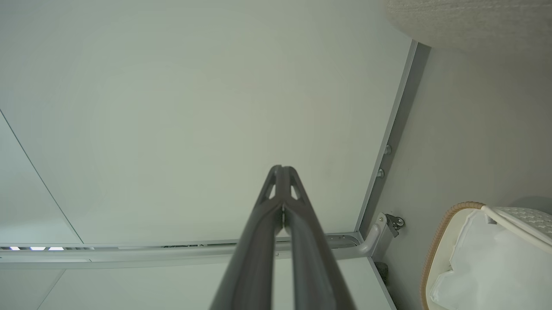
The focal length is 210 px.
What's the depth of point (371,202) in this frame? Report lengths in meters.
Approximately 0.937 m.
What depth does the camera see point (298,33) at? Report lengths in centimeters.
Approximately 53.8 cm.
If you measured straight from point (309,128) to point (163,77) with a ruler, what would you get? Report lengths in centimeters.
Approximately 44.3 cm.
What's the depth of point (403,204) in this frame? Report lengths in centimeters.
Approximately 73.0 cm.
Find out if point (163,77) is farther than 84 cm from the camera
Nope.
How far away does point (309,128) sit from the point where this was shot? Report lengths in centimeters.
Approximately 67.4 cm.
